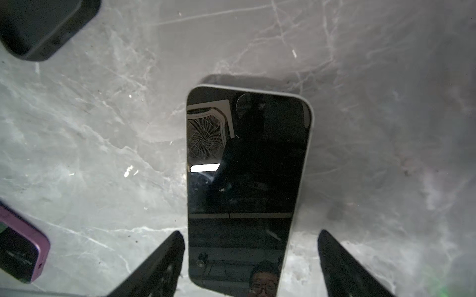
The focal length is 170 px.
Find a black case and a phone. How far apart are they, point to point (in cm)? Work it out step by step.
Black case: pixel (50, 24), depth ≈ 10.4 cm
Phone: pixel (248, 128), depth ≈ 9.5 cm
Difference in the image plane ≈ 13.8 cm
Depth difference = 10.4 - 9.5 = 0.9 cm
Straight-line distance = √(difference in the image plane² + depth difference²) = √(13.8² + 0.9²) = 13.8 cm
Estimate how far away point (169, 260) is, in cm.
8.1
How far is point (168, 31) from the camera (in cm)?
9.4
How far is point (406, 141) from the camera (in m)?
0.089
